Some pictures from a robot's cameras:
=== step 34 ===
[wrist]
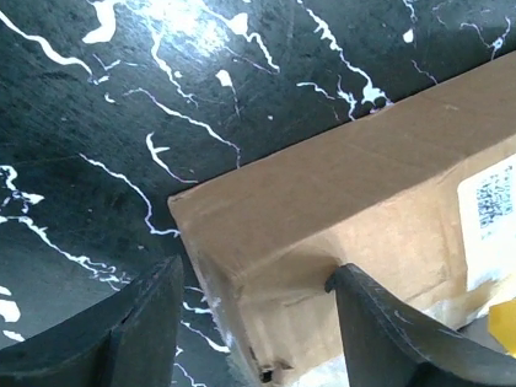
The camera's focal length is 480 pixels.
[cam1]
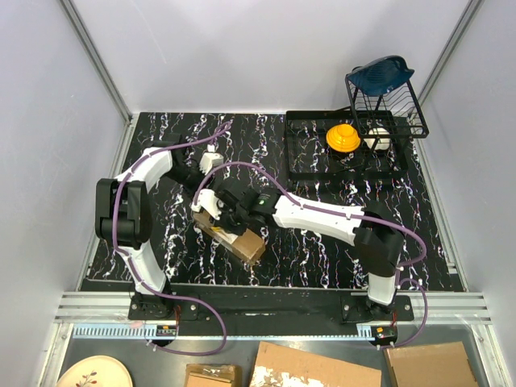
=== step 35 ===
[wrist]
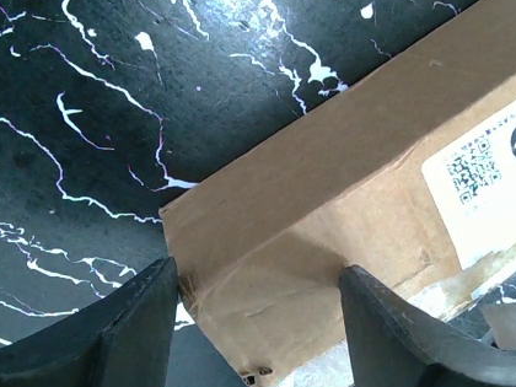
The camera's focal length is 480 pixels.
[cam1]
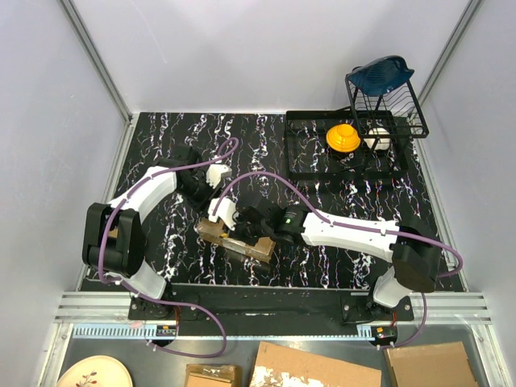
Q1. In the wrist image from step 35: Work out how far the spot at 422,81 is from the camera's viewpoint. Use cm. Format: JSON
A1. {"answer_cm": 17.2}

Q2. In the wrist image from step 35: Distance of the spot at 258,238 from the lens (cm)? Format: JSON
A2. {"answer_cm": 14.2}

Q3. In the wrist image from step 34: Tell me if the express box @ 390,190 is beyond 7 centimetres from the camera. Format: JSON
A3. {"answer": true}

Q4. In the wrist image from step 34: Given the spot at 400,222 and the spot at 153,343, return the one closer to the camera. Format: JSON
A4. {"answer": "spot at 153,343"}

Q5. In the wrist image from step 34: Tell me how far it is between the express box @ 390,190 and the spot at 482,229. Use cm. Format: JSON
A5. {"answer_cm": 4.2}

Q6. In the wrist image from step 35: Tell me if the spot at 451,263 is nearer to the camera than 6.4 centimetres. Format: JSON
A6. {"answer": false}

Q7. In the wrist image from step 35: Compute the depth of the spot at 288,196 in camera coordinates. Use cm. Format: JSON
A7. {"answer_cm": 15.4}

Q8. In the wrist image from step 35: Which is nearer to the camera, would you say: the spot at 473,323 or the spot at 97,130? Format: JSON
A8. {"answer": "spot at 97,130"}

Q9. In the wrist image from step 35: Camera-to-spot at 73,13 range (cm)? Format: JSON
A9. {"answer_cm": 17.0}

